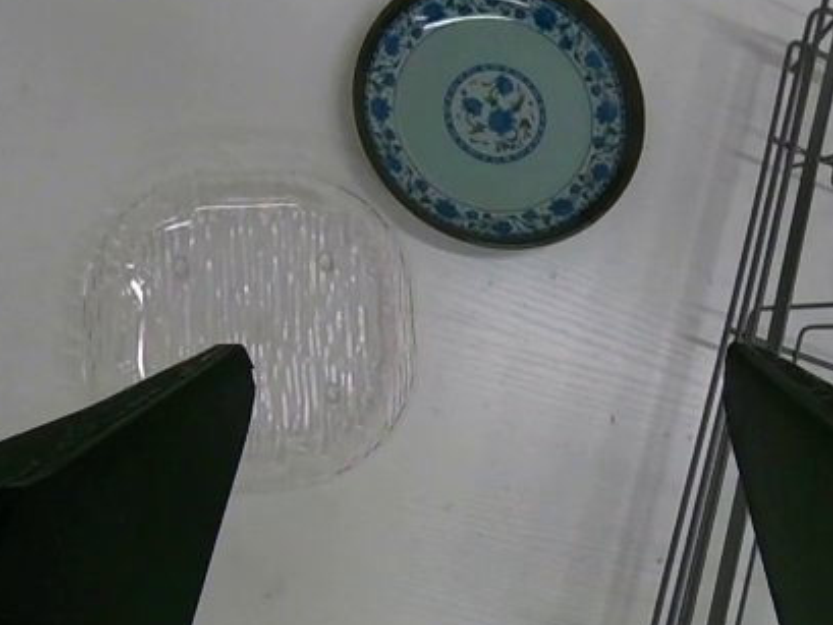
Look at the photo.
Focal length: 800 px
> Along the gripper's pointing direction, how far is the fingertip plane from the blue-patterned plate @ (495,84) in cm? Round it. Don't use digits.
twenty-six centimetres
